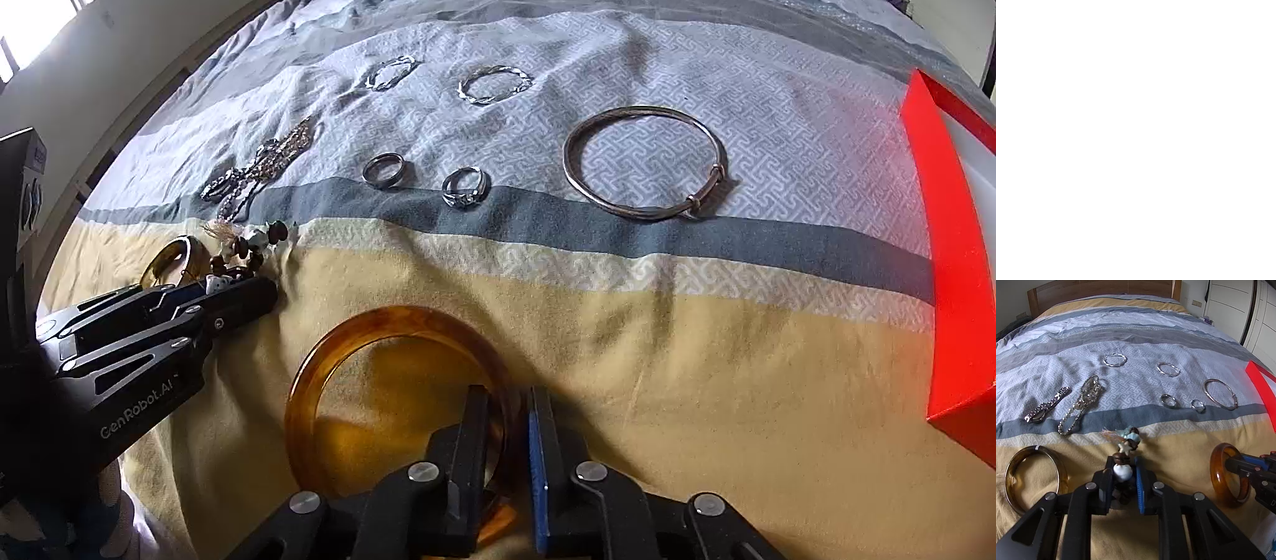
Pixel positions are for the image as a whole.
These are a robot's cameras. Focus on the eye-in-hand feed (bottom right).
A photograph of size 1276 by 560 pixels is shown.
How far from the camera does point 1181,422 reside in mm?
142

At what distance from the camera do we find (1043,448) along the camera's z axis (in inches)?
4.15

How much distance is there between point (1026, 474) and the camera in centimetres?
9.1

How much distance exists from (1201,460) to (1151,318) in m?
0.66

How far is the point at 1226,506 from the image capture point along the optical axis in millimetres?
86

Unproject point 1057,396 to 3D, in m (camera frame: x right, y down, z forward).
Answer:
(-0.100, -0.031, 0.151)

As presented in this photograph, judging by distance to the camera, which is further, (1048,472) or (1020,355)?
(1020,355)

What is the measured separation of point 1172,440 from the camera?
0.13 meters

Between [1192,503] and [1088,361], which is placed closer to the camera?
[1192,503]

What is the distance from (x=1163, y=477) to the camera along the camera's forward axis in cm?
10.4

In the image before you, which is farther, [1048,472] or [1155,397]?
[1155,397]

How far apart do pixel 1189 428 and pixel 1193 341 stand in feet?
1.09

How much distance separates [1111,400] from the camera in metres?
0.15

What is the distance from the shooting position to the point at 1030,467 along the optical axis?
0.10 meters

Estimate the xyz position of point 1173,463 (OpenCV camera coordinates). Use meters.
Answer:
(0.034, 0.038, 0.113)

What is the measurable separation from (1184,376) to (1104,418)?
149 mm

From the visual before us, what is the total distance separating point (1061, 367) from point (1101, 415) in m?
0.13
